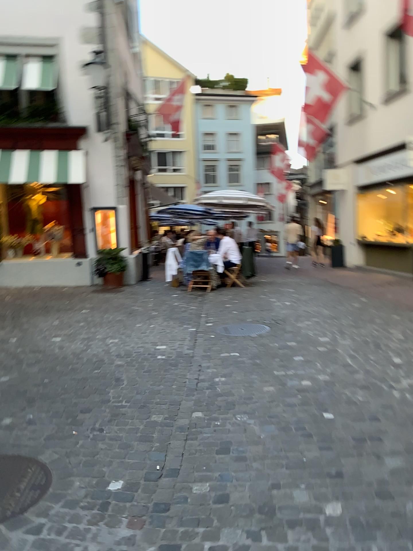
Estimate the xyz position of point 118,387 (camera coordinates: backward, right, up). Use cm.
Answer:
(-386, -74, -100)

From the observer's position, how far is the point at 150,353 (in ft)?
15.9

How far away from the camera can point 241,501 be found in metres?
2.24

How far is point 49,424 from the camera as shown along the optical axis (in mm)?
3121

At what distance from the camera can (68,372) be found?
421 centimetres

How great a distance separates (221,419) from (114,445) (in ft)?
2.53

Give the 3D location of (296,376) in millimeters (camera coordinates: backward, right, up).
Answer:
(-3980, 797, -936)

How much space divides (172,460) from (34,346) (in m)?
2.89

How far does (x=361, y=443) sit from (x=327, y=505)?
696 millimetres

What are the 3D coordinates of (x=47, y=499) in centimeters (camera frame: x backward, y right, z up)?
(-226, -79, -114)

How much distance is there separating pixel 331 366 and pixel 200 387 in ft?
4.15

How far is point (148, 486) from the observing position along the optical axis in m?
2.39

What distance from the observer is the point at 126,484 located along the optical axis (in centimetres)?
241

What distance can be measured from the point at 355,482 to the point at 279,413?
0.92m

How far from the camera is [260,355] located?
15.4ft

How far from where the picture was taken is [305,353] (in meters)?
4.66

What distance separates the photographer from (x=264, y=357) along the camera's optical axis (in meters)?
4.61
